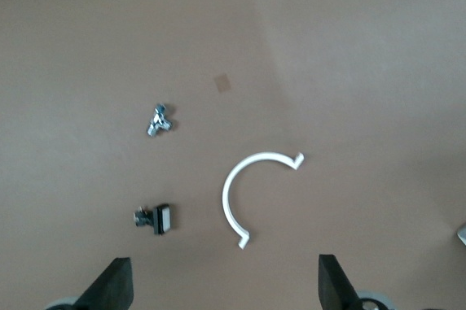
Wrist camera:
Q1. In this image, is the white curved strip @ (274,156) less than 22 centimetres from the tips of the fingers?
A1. no

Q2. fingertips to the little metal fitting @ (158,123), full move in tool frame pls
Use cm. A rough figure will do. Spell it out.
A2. fifteen centimetres left, six centimetres up and forty centimetres forward

